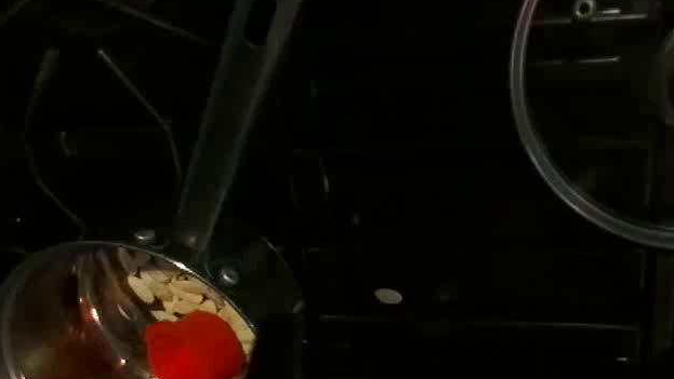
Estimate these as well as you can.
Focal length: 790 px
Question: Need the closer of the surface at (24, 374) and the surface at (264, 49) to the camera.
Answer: the surface at (264, 49)

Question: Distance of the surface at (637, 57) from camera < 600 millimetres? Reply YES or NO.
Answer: YES

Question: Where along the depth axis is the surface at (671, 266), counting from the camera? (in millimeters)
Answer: 458 millimetres

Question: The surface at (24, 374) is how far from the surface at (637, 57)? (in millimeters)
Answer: 399 millimetres

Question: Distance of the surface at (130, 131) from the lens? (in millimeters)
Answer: 516 millimetres

